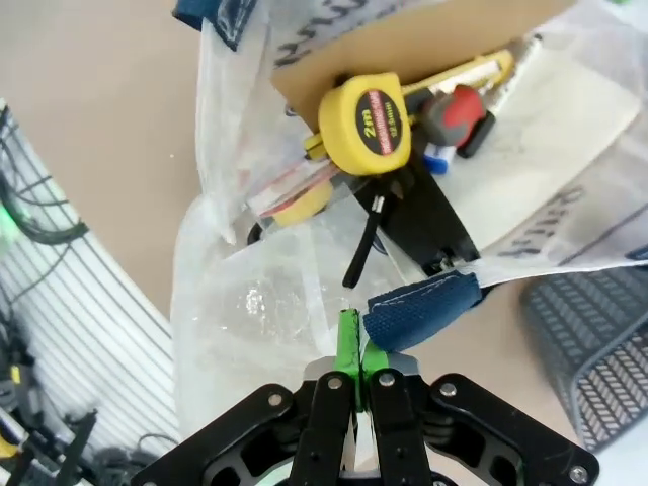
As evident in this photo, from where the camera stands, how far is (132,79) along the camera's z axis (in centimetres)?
26.9

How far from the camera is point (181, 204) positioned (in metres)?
0.30

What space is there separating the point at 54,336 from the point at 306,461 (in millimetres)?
694

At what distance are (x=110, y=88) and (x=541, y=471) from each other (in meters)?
0.37

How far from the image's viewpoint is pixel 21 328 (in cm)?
52.3

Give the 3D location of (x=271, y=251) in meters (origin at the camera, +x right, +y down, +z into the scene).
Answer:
(-0.045, 0.002, 0.289)

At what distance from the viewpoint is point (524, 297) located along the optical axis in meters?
0.36

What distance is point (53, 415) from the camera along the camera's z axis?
57.0 centimetres

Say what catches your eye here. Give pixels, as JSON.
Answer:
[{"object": "yellow tape measure", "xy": [370, 124]}, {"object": "navy strap", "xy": [420, 305]}, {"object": "flat black pack", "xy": [415, 217]}]

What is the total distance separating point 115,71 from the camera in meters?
0.26

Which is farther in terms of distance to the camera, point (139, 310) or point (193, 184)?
point (139, 310)

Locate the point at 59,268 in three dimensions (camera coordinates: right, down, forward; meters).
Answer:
(-0.451, 0.033, 0.499)

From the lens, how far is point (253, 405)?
3.77 inches

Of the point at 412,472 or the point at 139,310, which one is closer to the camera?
the point at 412,472

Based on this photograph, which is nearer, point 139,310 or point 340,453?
point 340,453

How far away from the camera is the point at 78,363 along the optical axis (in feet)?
1.82

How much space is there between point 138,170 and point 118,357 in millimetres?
427

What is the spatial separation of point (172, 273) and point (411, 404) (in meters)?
0.28
